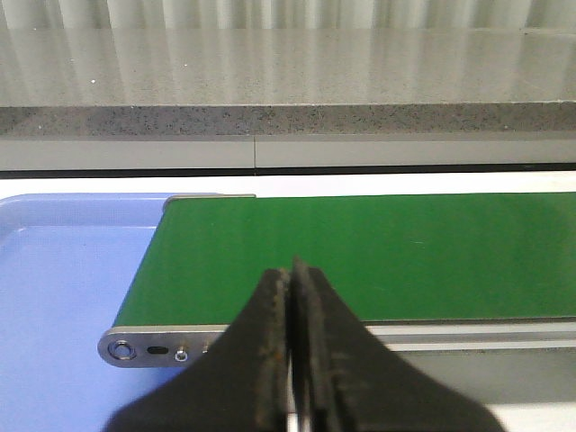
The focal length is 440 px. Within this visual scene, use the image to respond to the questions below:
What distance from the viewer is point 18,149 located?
564mm

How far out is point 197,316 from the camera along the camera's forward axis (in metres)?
0.265

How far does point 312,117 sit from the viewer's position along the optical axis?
0.542 metres

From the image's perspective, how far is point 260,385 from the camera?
0.199ft

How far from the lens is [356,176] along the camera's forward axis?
576mm

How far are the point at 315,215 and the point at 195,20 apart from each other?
2.758ft

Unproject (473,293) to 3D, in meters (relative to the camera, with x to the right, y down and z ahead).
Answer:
(0.116, 0.060, 0.280)

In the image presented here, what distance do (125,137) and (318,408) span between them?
21.24 inches

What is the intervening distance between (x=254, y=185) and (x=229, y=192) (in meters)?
0.035

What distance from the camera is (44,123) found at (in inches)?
21.28

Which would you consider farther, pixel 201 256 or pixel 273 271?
pixel 201 256

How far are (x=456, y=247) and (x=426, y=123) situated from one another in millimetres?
266

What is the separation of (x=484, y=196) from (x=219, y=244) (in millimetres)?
231

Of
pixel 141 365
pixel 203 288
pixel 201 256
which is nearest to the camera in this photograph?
pixel 141 365

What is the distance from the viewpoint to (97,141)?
1.827 feet

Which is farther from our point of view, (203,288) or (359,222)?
(359,222)

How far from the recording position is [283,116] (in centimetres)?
54.1

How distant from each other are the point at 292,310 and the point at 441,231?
0.868 feet

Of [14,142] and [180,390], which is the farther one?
[14,142]

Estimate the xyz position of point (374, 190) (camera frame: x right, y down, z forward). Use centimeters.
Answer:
(10.6, -1.0, 54.5)

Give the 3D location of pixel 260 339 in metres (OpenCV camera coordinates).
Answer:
(-0.005, 0.024, 0.076)

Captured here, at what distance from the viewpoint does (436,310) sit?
0.881 ft

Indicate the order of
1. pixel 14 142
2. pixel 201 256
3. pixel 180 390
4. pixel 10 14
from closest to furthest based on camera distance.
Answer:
pixel 180 390 → pixel 201 256 → pixel 14 142 → pixel 10 14
